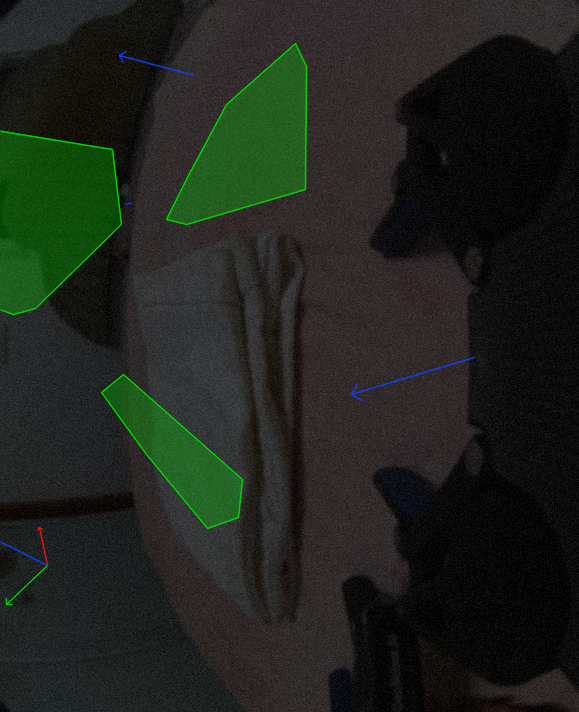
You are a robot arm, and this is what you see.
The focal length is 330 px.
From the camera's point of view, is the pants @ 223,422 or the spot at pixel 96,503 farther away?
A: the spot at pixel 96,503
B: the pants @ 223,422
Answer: A
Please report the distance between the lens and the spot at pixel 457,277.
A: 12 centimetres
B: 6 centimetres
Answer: A
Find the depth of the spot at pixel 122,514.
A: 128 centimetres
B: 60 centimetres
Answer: A
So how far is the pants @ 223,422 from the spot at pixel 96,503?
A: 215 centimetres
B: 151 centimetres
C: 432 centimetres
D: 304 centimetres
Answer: B
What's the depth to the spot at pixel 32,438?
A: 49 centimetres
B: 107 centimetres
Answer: B
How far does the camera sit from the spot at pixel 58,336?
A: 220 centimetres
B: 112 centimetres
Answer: B
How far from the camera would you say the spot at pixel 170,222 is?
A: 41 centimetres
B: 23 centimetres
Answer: A
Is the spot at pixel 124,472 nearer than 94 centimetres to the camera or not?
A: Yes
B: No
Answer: B
